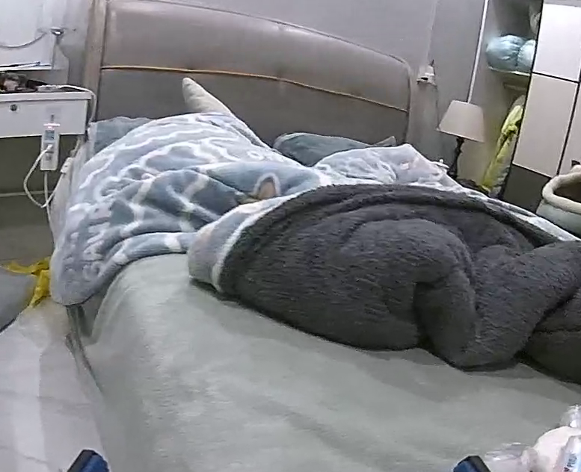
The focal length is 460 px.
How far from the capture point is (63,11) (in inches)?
50.66

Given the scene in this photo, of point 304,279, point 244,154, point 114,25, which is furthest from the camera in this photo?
point 114,25

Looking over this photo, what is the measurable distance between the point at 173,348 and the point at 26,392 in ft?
2.295

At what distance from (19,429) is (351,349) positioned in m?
0.761

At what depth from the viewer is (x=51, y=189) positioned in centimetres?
137.9

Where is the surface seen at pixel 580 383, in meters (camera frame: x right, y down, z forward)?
(0.377, 0.169, 0.483)

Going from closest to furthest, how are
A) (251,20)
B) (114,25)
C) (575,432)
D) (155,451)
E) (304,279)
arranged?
(575,432)
(155,451)
(304,279)
(114,25)
(251,20)

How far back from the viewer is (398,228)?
1.564ft

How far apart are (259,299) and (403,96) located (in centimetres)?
195.6

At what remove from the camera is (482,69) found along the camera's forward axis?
2.580 metres

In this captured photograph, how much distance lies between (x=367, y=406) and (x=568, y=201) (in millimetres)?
1769

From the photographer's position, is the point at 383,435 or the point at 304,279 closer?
the point at 383,435

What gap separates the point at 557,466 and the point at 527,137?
249.0cm

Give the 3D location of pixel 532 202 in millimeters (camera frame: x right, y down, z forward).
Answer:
(1330, -244, 2307)

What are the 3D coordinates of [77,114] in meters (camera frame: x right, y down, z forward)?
(-0.668, -0.418, 1.333)

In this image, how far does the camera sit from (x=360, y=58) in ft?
6.713

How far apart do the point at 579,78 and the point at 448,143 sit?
2.922 feet

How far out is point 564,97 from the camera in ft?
6.936

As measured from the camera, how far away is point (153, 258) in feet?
2.189

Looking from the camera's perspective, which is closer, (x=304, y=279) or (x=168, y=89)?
(x=304, y=279)

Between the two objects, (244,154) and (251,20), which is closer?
(244,154)

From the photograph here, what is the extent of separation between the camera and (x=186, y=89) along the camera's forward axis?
1423mm

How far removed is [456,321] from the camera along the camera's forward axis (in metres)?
0.472
